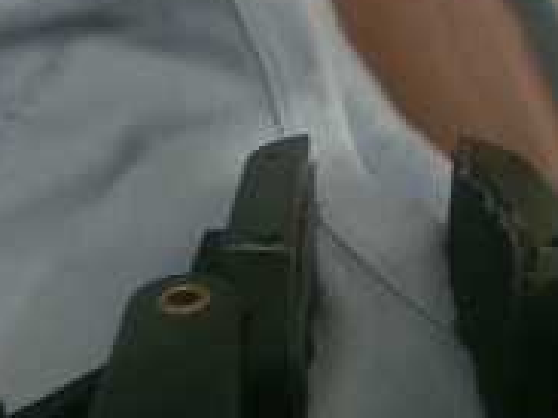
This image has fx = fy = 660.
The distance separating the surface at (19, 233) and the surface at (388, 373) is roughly 7.0 centimetres.
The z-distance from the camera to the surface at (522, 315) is 7.6 centimetres.
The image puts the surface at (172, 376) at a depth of 6.2 centimetres.
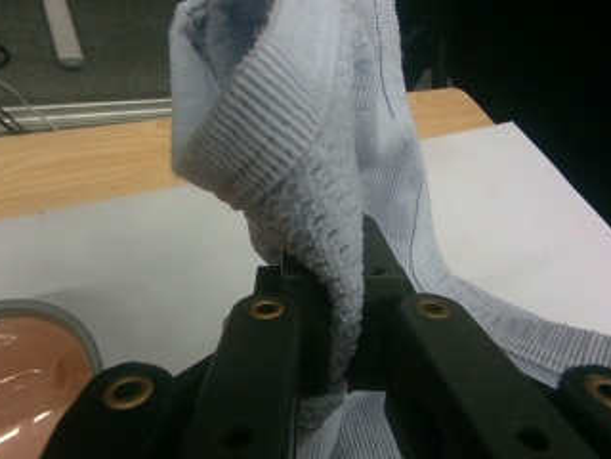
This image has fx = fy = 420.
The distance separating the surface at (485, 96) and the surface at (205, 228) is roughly 125.6 centimetres.
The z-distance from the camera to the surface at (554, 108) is 111.1 centimetres.
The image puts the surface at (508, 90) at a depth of 124.5 centimetres.
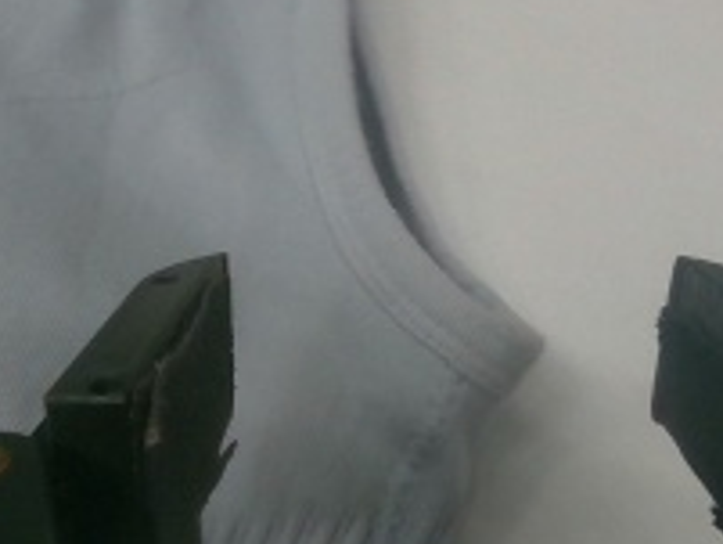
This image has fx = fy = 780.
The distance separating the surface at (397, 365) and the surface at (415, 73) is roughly 9.7 centimetres.
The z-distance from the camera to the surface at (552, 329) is 18.5 centimetres.
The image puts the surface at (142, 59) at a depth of 23.1 centimetres.
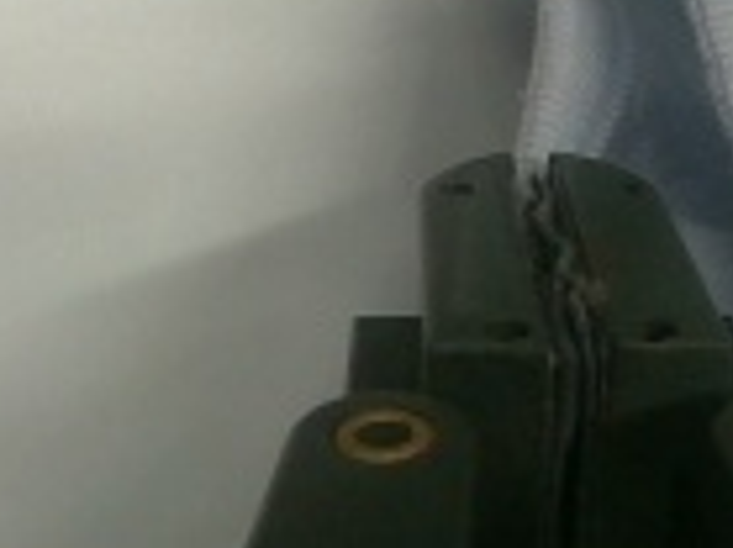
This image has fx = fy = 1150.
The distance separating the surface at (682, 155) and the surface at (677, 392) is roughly 6.1 centimetres.
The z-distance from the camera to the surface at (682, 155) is 13.3 centimetres.
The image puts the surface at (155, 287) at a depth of 14.1 centimetres.
